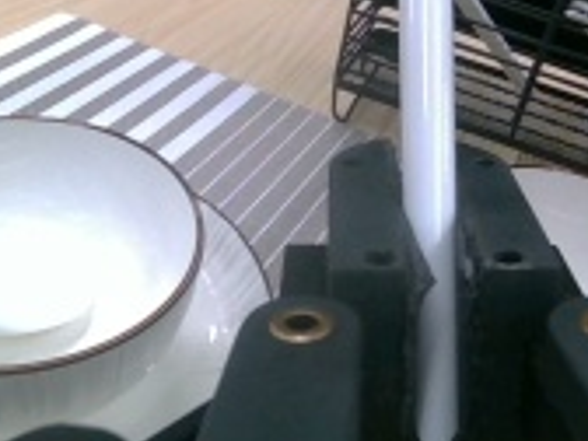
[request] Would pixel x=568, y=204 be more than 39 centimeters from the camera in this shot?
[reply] no
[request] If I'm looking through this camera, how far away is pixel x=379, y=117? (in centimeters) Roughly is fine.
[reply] Estimated at 47 centimeters.
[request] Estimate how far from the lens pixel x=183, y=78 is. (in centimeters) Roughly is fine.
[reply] That's 46 centimeters.
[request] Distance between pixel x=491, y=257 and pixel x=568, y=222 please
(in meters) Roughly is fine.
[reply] That's roughly 0.22 meters.
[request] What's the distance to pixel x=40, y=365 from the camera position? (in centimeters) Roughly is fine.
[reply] About 20 centimeters from the camera.
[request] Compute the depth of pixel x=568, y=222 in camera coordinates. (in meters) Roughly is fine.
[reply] That's 0.28 meters.
